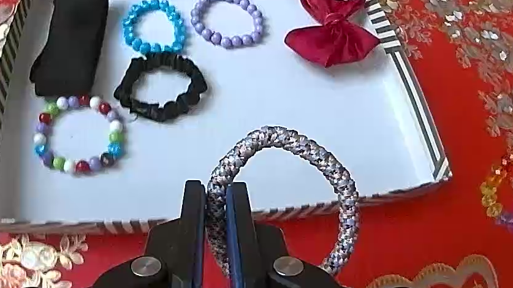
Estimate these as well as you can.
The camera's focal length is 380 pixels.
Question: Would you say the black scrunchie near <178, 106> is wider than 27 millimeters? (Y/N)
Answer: Y

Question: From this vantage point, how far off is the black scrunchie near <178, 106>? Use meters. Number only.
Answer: 0.280

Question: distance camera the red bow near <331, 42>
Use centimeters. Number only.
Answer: 30.6

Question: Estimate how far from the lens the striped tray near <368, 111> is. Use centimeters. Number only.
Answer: 30.3

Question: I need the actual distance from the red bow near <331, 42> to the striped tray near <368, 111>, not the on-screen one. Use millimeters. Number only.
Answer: 67

